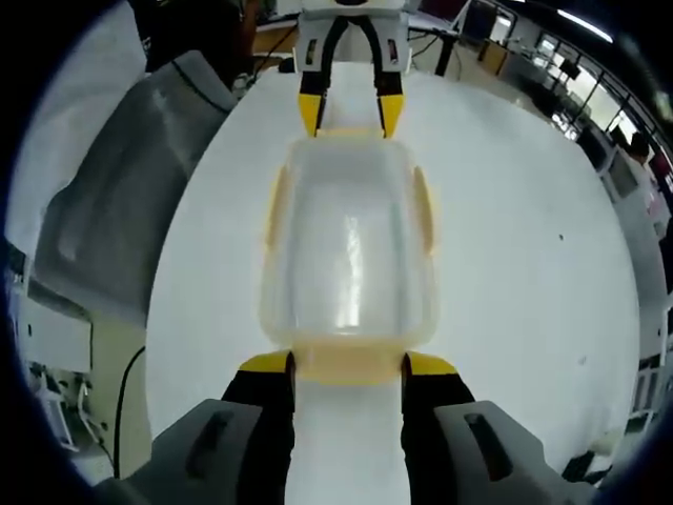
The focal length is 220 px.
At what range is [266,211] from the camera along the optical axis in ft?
0.754

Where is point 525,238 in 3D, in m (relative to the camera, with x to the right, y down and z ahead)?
(0.242, -0.024, 0.228)

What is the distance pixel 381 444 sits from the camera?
14.5 centimetres

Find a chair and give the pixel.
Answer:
(125, 189)

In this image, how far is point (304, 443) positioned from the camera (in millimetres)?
144

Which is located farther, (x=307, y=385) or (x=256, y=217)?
(x=256, y=217)

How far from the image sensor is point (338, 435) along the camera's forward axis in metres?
0.149

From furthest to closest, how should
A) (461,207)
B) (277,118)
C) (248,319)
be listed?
(277,118) > (461,207) > (248,319)

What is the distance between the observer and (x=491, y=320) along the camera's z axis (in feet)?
0.619

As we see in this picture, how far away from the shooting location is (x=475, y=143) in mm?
295

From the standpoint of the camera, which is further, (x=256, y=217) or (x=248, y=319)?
(x=256, y=217)

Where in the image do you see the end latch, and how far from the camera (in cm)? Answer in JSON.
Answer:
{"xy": [349, 363], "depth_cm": 11.4}

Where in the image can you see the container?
(349, 253)

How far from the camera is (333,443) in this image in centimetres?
14.5

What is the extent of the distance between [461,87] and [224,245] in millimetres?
643

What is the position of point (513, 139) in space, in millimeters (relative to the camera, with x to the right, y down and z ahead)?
(358, -249, 323)

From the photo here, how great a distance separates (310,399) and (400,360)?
4.18 inches

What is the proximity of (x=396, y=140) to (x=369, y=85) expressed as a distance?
0.664 ft

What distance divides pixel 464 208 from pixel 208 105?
1.554 ft

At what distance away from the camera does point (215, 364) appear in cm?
16.8
